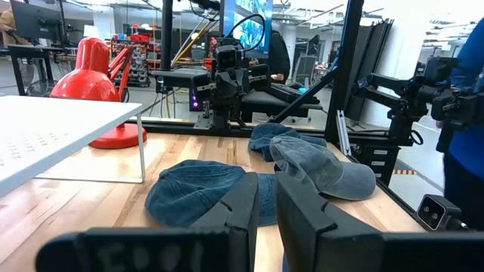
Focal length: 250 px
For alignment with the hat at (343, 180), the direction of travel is right.
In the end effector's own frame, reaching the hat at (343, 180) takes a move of 17.4 cm to the right, 17.3 cm down and 30.4 cm forward.
